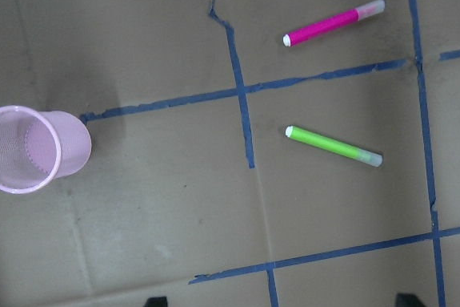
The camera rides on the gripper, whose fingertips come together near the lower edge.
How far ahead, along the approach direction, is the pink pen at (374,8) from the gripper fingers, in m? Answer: 0.337
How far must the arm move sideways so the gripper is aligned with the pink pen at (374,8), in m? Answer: 0.144 right
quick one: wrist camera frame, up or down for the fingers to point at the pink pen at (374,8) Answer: up
